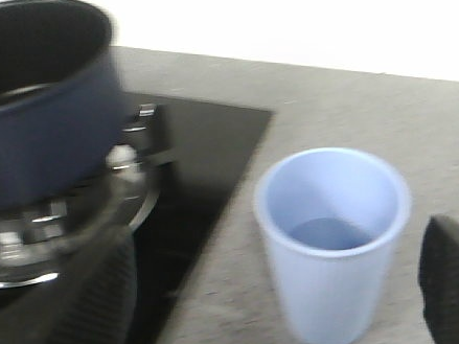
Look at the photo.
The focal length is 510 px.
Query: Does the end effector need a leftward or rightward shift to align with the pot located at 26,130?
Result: Left
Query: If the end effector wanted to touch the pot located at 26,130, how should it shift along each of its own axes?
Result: Left 6.0 inches, down 1.8 inches, forward 7.8 inches
